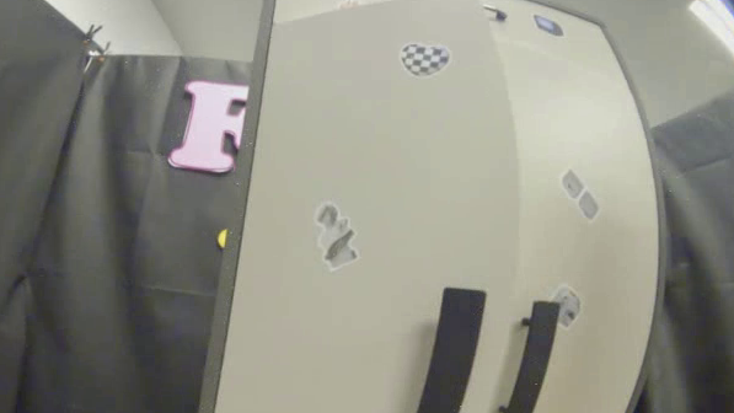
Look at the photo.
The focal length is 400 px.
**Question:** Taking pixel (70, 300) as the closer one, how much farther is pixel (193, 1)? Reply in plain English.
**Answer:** About 143.4 cm.

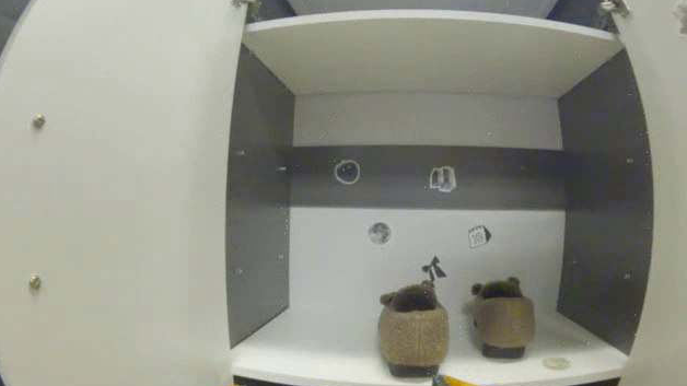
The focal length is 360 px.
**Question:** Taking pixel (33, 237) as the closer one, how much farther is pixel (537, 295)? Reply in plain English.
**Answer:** About 41.3 cm.

